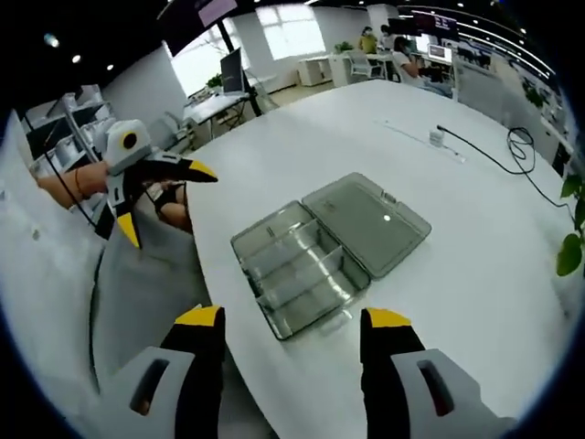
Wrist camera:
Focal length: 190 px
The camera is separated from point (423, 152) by 0.354 metres.
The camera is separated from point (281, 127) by 0.596 metres.
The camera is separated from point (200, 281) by 0.313 metres.
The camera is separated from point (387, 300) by 0.204 metres.
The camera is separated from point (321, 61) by 3.417 metres.
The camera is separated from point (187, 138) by 2.197 metres.
